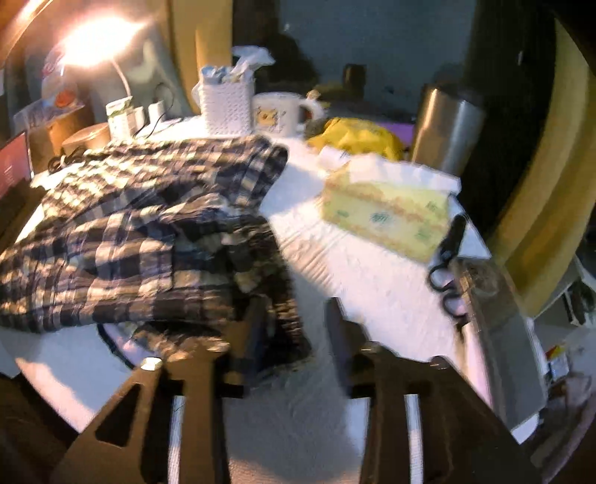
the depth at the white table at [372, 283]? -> 18.3 centimeters.
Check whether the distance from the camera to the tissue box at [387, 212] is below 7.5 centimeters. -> No.
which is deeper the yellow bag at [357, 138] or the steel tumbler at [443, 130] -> The yellow bag.
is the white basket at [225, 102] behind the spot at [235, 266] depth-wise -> Yes.
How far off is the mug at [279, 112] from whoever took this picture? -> 37.9 centimeters.
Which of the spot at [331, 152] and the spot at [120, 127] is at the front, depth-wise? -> The spot at [331, 152].
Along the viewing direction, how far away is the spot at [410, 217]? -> 17.7 centimeters.
